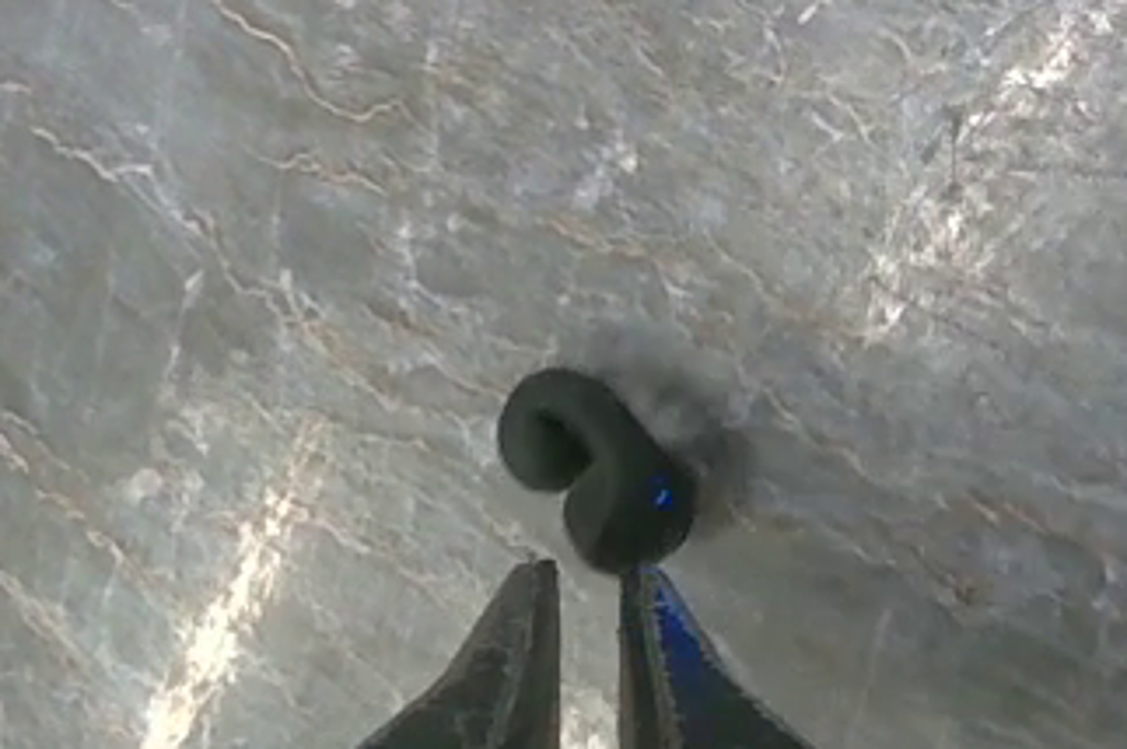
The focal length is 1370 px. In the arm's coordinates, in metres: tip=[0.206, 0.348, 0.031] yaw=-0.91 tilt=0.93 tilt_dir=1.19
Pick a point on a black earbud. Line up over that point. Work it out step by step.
Black earbud: at (572, 439)
Going straight down, the gripper lands at: (683, 567)
Error right in the image ~ -0.013 m
Error up in the image ~ 0.015 m
Image right, in the arm's axes = (cos(yaw), sin(yaw)) = (cos(-0.91), sin(-0.91)) = (0.614, -0.790)
Image up, in the arm's axes = (-sin(yaw), cos(yaw)) = (0.790, 0.614)
Move = error right * image right + error up * image up = -0.013 * (0.614, -0.790) + 0.015 * (0.790, 0.614) = (0.004, 0.019) m
Goal = tip + move = (0.206, 0.348) + (0.004, 0.019) = (0.210, 0.367) m
Distance to move = sqrt(0.004**2 + 0.019**2) = 0.019 m
Lined up before the move (within 0.02 m)? 0.019 < 0.02, so yes
